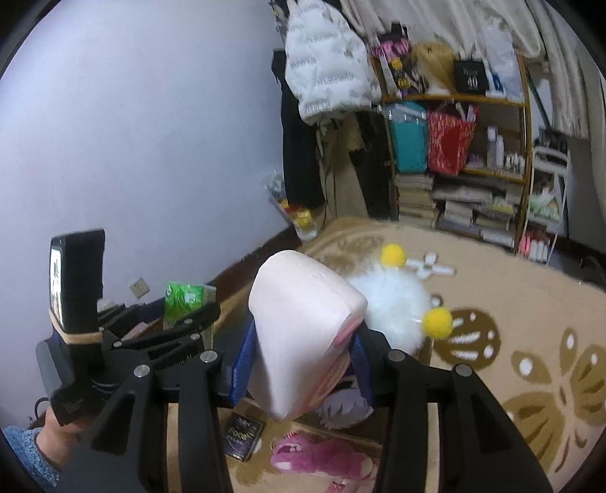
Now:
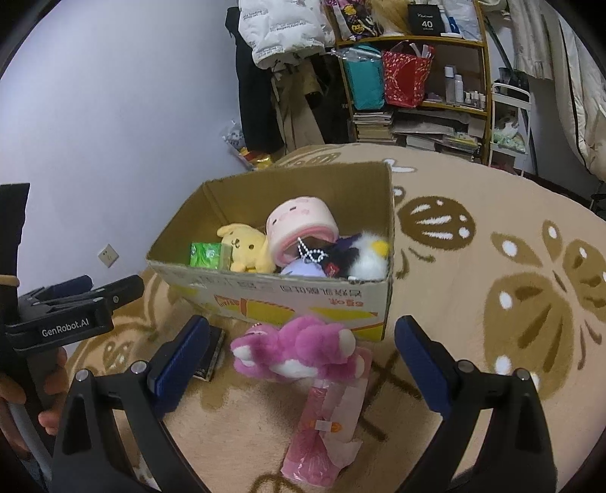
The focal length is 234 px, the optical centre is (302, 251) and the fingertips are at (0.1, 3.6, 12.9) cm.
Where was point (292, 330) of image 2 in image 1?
[324, 453]
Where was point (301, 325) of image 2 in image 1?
[332, 450]
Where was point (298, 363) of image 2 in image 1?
[326, 474]
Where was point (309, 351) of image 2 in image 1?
[337, 471]
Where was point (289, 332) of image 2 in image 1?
[321, 454]
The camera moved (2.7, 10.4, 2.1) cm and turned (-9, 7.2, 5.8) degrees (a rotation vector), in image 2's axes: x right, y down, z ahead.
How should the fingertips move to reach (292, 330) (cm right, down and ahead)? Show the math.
Same point in image 1: (324, 453)
Lens distortion: too large to triangulate
Depth ≈ 16.4 cm
Right of the camera ≈ -0.7 cm
Down from the camera ≈ 5.7 cm
From the fingertips = (right, down, depth) - fingertips = (-0.7, 5.7, 16.4) - (0.1, 3.6, 12.9) = (-0.8, 2.1, 3.5) cm
Is that point where the fingertips would close? no
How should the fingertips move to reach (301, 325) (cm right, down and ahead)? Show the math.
Same point in image 1: (332, 450)
Lens distortion: too large to triangulate
Depth ≈ 16.4 cm
Right of the camera ≈ -0.1 cm
Down from the camera ≈ 5.4 cm
From the fingertips = (right, down, depth) - fingertips = (-0.1, 5.4, 16.4) - (0.1, 3.6, 12.9) = (-0.2, 1.8, 3.5) cm
Is that point where the fingertips would close? no
